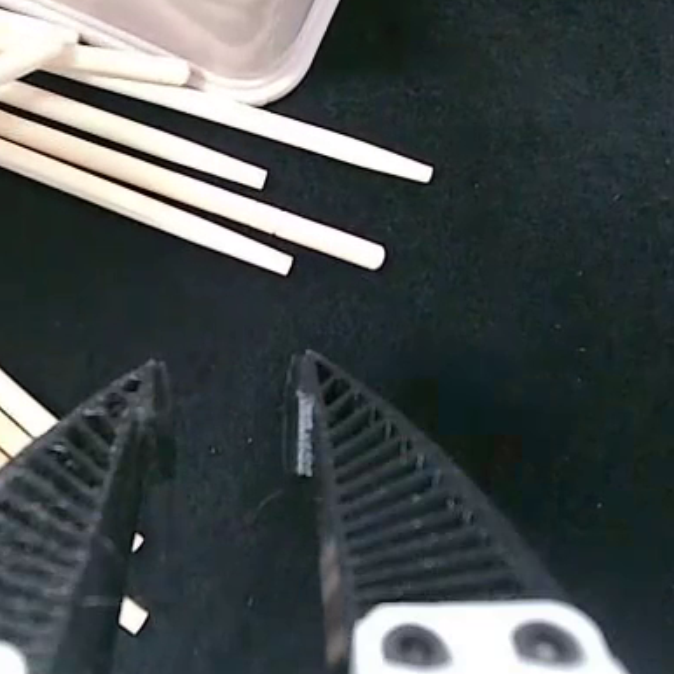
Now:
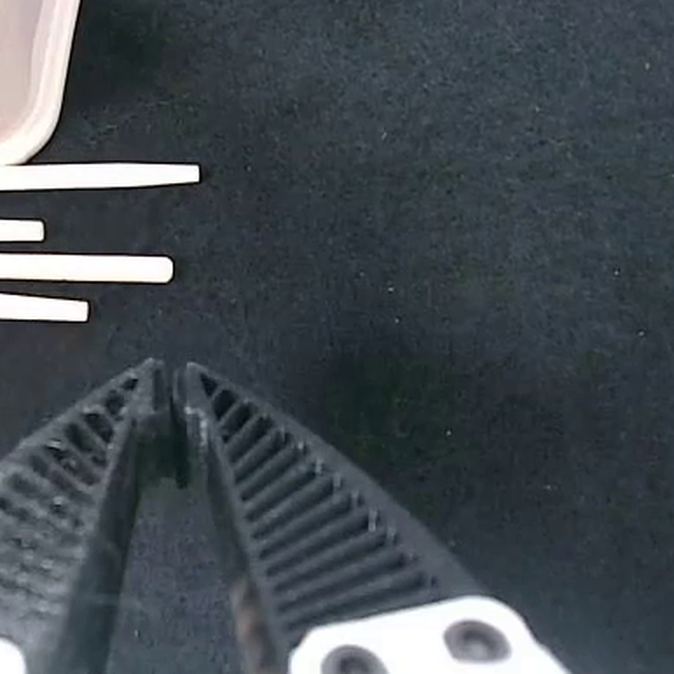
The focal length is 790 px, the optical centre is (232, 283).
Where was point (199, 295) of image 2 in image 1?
[398, 294]
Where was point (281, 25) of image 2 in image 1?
[547, 54]
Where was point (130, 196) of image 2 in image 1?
[355, 174]
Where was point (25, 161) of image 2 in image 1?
[262, 105]
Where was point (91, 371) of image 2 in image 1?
[274, 332]
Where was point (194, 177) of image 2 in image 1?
[425, 177]
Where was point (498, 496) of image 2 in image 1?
[629, 577]
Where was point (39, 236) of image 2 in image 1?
[259, 183]
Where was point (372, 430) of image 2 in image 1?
[529, 477]
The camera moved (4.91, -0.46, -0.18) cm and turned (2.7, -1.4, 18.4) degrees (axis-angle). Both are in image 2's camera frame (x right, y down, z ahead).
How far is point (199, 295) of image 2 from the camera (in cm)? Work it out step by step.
Same point in image 1: (398, 294)
Lens distortion: small
Without the rotation = (398, 294) rotated by (-2.7, 1.4, -18.4) degrees = (419, 274)
Disparity in x = 419 - 199 = 220 px
Pixels from centre = 419 - 232 = 187 px
Depth = (focal length * move right - pixels from centre * move ahead) / disparity = (790 * 4.91 - 187 * (-0.18)) / 220 = (3878.9 - (-33.66)) / 220 = 3912.56 / 220 = 17.8 cm
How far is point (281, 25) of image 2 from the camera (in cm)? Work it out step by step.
Same point in image 1: (547, 54)
Lens distortion: small
Without the rotation = (547, 54) rotated by (-2.7, 1.4, -18.4) degrees = (482, 2)
Disparity in x = 482 - 281 = 201 px
Pixels from centre = 482 - 232 = 250 px
Depth = (focal length * move right - pixels from centre * move ahead) / disparity = (790 * 4.91 - 250 * (-0.18)) / 201 = (3878.9 - (-45)) / 201 = 3923.9 / 201 = 19.5 cm
